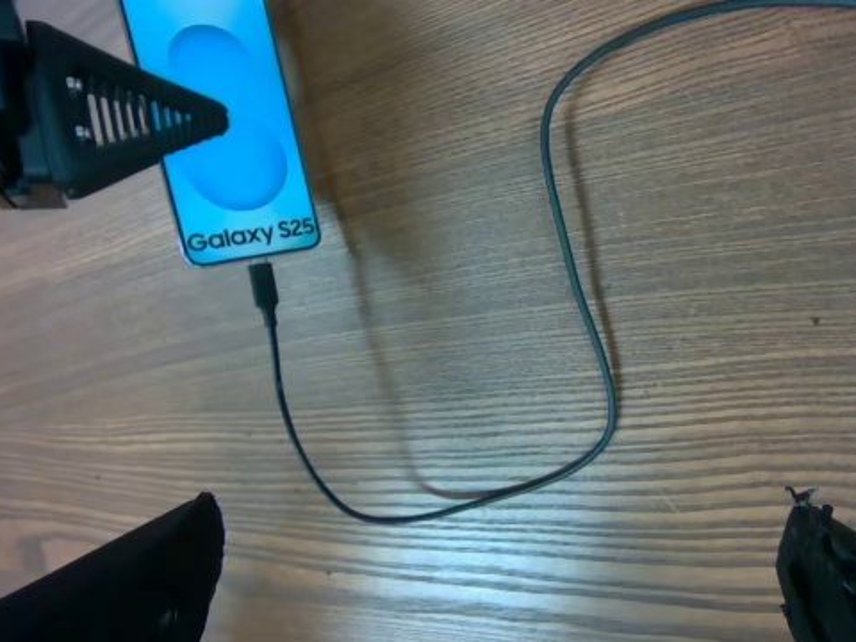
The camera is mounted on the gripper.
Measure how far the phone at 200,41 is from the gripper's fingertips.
About 301 mm straight-line.
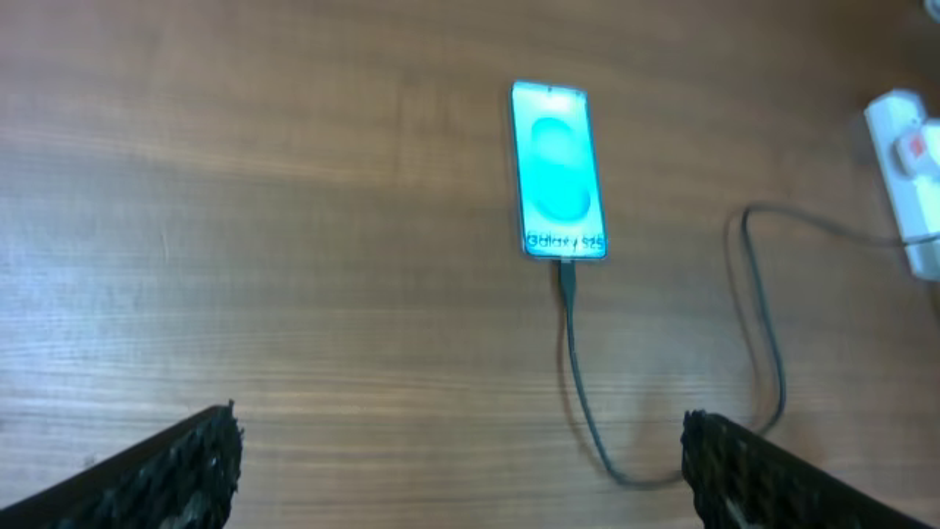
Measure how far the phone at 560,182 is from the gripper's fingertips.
About 301 mm straight-line.
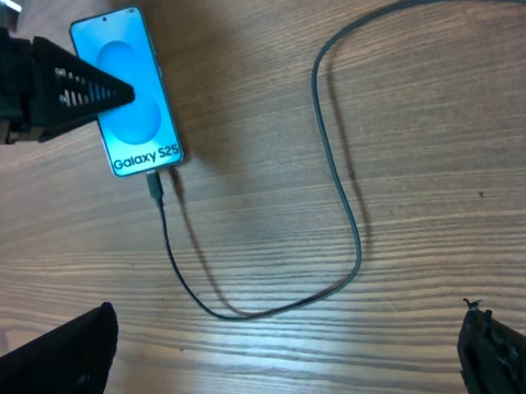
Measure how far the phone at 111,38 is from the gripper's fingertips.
About 327 mm straight-line.
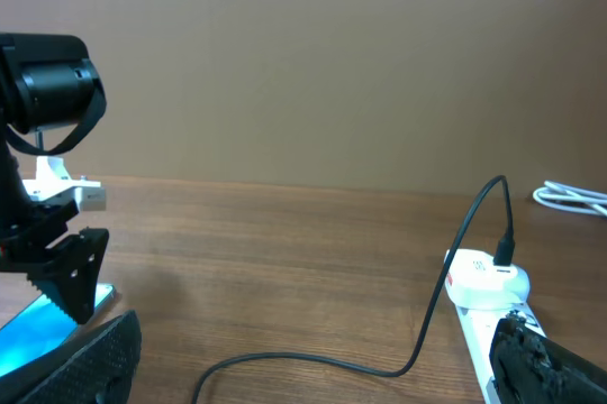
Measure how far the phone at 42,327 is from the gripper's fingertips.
About 347 mm straight-line.
